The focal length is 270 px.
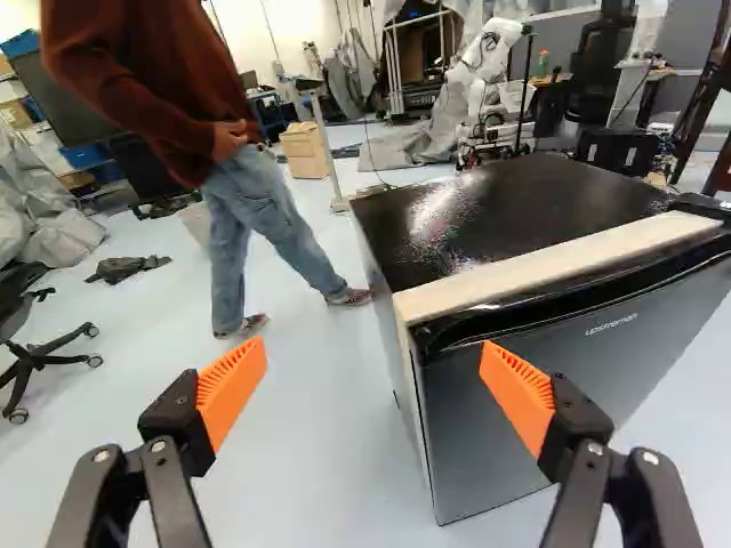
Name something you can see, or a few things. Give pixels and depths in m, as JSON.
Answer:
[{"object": "person", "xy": [257, 204], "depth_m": 1.027}, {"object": "fridge door", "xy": [560, 365], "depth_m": 0.354}, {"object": "pale strip", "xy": [548, 268], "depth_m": 0.318}]

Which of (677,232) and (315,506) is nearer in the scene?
(677,232)

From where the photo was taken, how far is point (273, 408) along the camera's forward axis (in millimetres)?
1114

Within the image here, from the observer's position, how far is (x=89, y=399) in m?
1.342

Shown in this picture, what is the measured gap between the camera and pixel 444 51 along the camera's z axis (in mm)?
4131

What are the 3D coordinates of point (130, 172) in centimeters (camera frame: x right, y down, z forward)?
(-307.5, -140.6, 333.4)

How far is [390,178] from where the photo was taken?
309.5 centimetres

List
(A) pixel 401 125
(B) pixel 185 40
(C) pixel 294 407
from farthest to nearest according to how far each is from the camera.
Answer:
1. (A) pixel 401 125
2. (C) pixel 294 407
3. (B) pixel 185 40

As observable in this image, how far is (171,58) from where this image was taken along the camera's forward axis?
2.361 ft

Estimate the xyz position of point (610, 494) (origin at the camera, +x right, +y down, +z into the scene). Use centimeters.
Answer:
(8.8, 7.9, 9.9)

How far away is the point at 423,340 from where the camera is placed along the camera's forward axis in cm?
27.9

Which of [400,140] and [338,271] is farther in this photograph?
[400,140]

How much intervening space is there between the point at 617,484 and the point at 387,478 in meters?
0.928

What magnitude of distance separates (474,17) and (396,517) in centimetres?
417.2

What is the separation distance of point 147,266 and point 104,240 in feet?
5.744

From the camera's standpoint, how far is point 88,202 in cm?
453.0

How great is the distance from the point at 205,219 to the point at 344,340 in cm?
158.5

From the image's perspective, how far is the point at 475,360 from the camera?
300 mm
